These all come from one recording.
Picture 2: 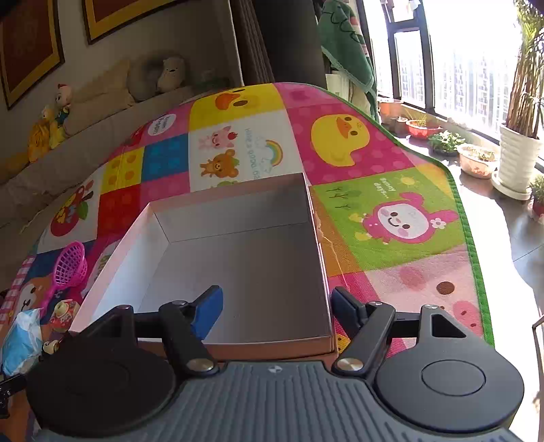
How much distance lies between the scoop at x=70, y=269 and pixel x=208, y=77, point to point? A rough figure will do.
About 121 centimeters

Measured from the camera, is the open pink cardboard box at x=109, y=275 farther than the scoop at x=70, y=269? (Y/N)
N

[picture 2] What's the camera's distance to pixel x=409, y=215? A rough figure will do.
About 31 centimeters

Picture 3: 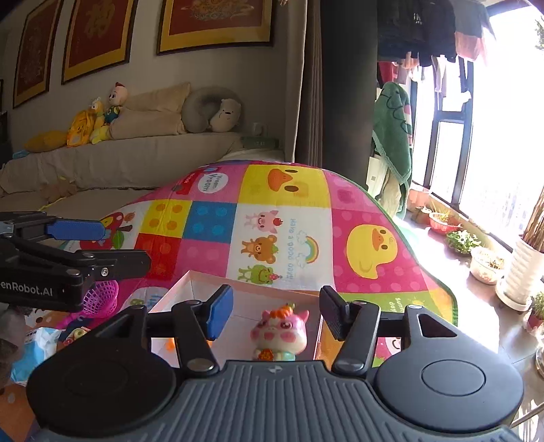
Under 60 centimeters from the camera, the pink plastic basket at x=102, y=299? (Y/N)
Y

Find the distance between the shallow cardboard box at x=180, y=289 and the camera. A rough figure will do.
About 33 centimeters

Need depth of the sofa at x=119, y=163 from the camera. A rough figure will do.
About 117 centimeters

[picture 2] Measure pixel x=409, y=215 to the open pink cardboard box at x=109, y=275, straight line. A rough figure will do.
About 35 centimeters

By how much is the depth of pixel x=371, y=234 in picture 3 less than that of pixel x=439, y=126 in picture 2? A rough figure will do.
131 centimeters

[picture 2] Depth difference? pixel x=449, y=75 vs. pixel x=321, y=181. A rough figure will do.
About 122 centimeters

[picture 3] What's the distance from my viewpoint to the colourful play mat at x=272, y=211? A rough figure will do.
About 53 centimeters

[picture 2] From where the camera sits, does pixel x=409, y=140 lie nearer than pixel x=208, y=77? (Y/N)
N

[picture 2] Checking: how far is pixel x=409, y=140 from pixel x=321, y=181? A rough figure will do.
About 205 centimeters

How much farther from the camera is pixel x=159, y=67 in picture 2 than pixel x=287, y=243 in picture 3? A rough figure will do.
51 centimeters

